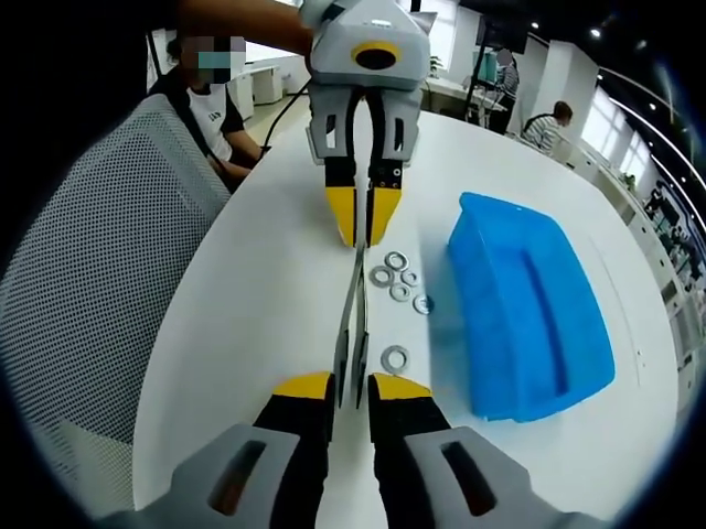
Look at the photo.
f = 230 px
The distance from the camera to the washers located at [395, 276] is 7.0 inches.
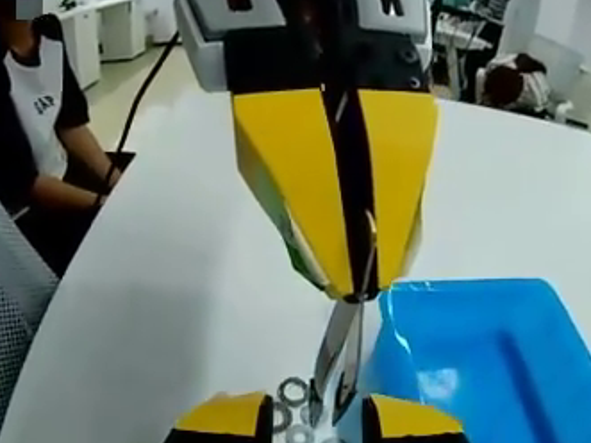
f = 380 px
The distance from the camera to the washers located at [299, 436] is 7.0 inches.
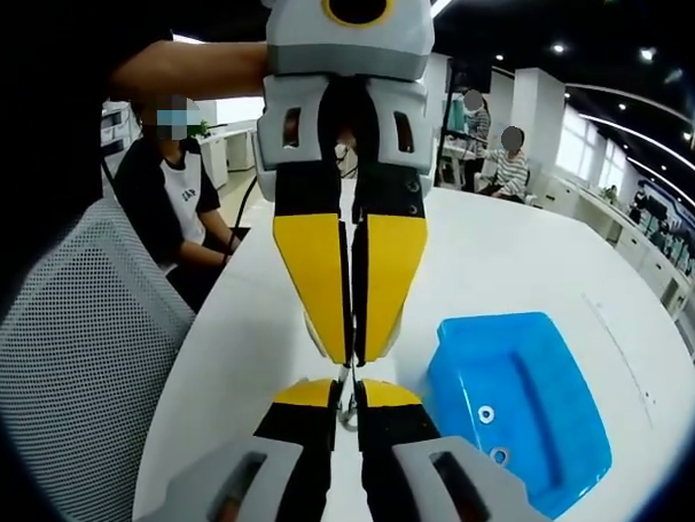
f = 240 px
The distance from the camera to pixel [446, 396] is 5.5 inches.
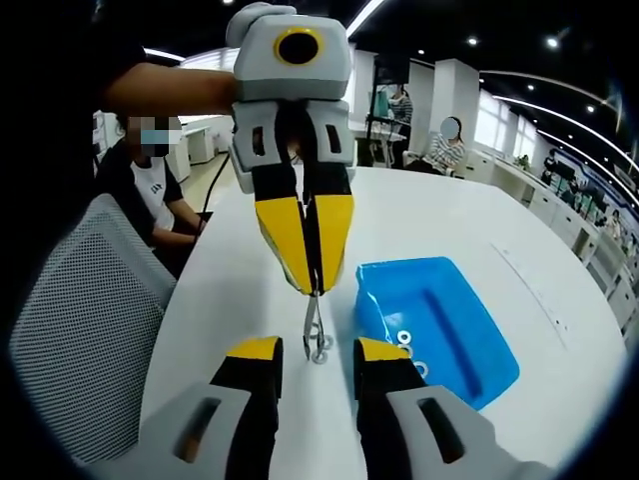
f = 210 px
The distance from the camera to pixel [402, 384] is 2.4 inches.
